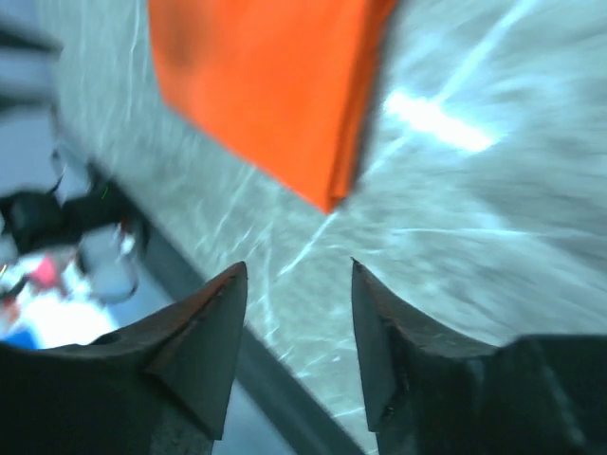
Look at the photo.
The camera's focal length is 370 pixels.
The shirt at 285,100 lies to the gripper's left.
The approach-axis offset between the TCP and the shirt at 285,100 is 12 cm.
